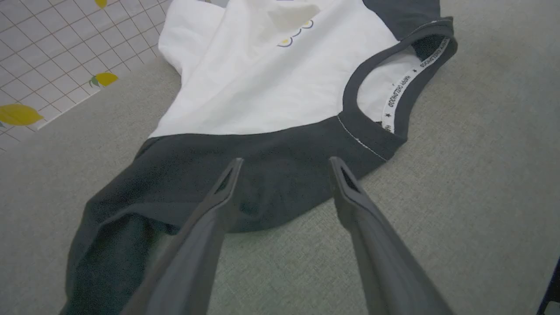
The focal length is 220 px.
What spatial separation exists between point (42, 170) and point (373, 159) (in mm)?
302

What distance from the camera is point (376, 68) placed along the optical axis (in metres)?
0.214

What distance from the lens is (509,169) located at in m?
0.159

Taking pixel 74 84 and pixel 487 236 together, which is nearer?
pixel 487 236

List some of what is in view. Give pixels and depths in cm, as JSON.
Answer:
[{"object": "black shoulder", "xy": [271, 175], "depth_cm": 16.7}]

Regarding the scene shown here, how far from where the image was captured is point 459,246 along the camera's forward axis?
13.6cm

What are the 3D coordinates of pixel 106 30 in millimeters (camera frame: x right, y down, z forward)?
(-516, -360, 621)

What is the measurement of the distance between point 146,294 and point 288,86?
0.195m

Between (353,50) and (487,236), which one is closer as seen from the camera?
(487,236)

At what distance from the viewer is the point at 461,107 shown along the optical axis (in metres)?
0.189

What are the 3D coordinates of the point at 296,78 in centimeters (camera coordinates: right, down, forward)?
(1.8, -7.3, 21.7)

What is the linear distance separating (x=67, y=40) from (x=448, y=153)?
0.897m

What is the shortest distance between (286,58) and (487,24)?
0.259 metres

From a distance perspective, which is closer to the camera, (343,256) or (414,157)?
(343,256)

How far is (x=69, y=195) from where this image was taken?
0.574 feet

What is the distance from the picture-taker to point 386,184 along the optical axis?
0.159m

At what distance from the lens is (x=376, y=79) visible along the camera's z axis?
8.21 inches

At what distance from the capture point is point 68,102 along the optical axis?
0.662 metres
